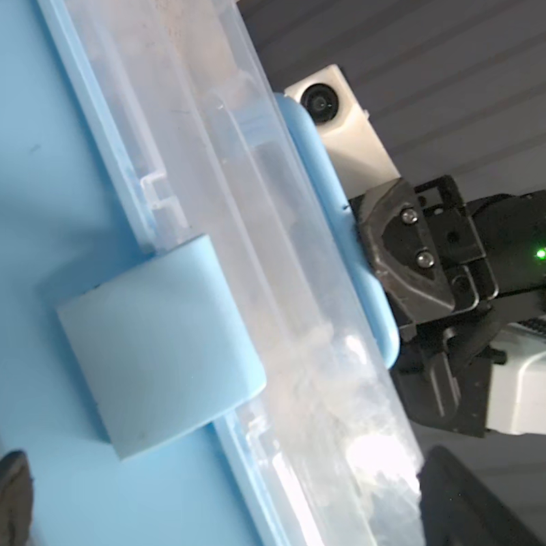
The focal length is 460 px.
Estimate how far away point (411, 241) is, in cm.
23.0
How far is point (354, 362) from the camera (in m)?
0.162
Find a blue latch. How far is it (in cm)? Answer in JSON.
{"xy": [158, 348], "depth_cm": 12.0}
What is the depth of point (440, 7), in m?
0.642
